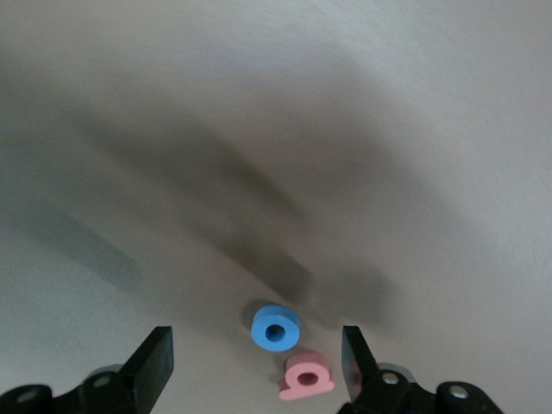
Determine the physical width of the clamped letter at (307, 379). Answer in centimeters. Answer: 2.6
Need depth of the clamped letter at (307, 379) from the camera. Answer in centimeters. Answer: 18.7
